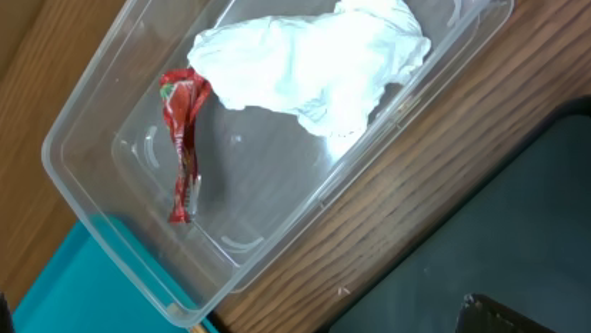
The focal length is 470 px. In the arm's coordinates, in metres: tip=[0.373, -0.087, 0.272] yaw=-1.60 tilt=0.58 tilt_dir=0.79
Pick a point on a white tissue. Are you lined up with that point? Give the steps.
White tissue: at (307, 67)
Where the gripper would land: (393, 179)
Error right in the image ≈ -0.057 m
Error up in the image ≈ 0.081 m
Image right, in the arm's axes = (cos(yaw), sin(yaw)) = (cos(-1.60), sin(-1.60)) = (-0.029, -1.000)
Image up, in the arm's axes = (-sin(yaw), cos(yaw)) = (1.000, -0.029)
Move = error right × image right + error up × image up = -0.057 × (-0.029, -1.000) + 0.081 × (1.000, -0.029) = (0.083, 0.055) m
Goal = tip + move = (0.373, -0.087) + (0.083, 0.055) = (0.456, -0.032) m
Length of the move = √(0.083² + 0.055²) = 0.100 m
Lined up (within 0.02 m)? 0.100 ≥ 0.02, so no
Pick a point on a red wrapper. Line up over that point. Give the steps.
Red wrapper: at (183, 85)
Where the gripper would land: (393, 179)
Error right in the image ≈ -0.170 m
Error up in the image ≈ 0.073 m
Image right, in the arm's axes = (cos(yaw), sin(yaw)) = (cos(-1.60), sin(-1.60)) = (-0.029, -1.000)
Image up, in the arm's axes = (-sin(yaw), cos(yaw)) = (1.000, -0.029)
Move = error right × image right + error up × image up = -0.170 × (-0.029, -1.000) + 0.073 × (1.000, -0.029) = (0.078, 0.168) m
Goal = tip + move = (0.373, -0.087) + (0.078, 0.168) = (0.451, 0.081) m
Length of the move = √(0.078² + 0.168²) = 0.185 m
Already lined up (within 0.02 m)? 0.185 ≥ 0.02, so no
